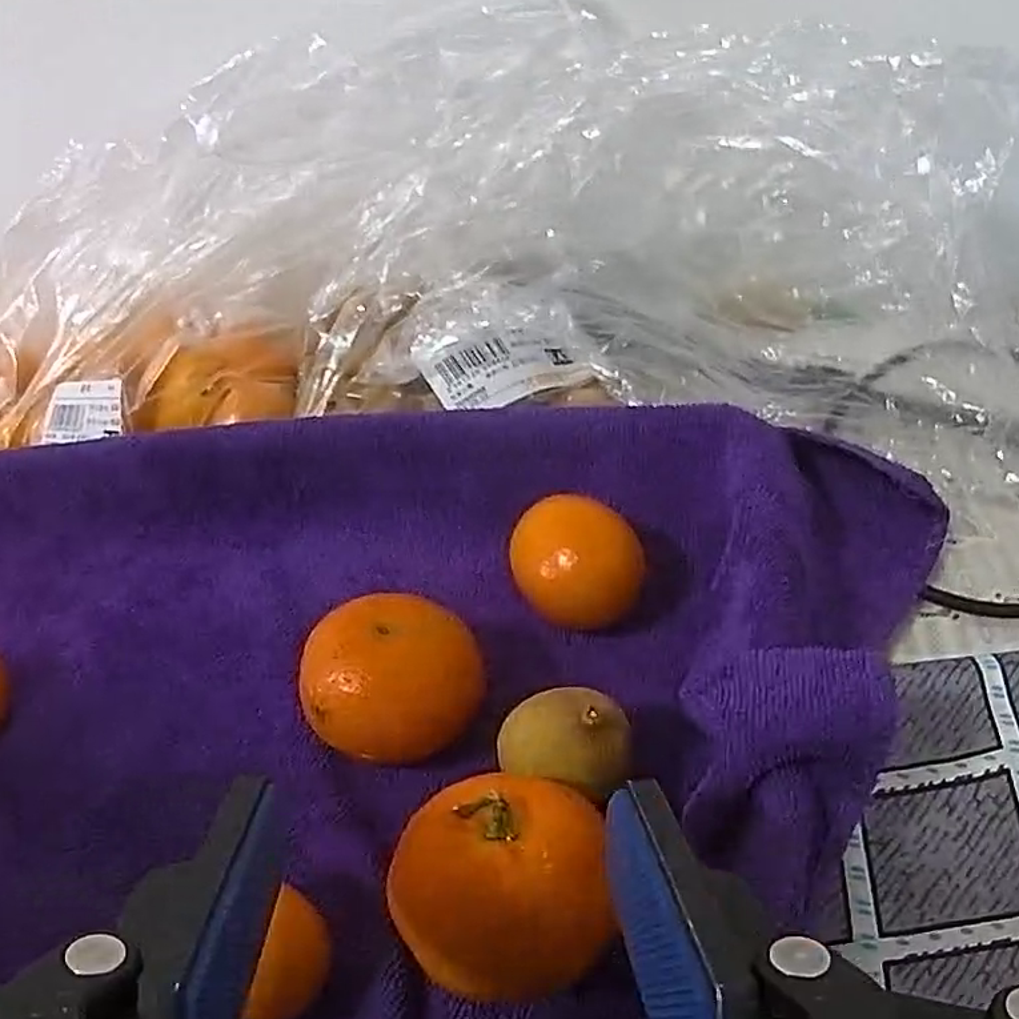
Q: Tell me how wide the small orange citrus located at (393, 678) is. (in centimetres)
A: 4.1
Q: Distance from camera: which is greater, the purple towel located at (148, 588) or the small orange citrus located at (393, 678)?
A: purple towel
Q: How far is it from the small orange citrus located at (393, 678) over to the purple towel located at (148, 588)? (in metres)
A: 0.121
